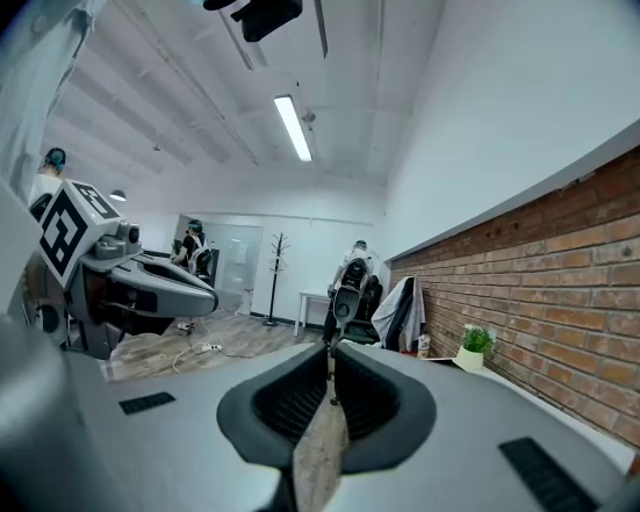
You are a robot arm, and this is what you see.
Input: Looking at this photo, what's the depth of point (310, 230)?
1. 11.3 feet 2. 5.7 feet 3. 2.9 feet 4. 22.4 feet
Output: 1.
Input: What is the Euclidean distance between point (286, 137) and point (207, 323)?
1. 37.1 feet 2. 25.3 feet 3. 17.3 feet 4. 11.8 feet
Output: 4.
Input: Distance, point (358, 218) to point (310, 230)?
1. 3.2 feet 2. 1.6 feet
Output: 1.
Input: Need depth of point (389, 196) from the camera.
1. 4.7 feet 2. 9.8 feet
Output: 2.
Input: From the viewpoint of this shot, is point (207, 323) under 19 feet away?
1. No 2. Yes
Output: 2.
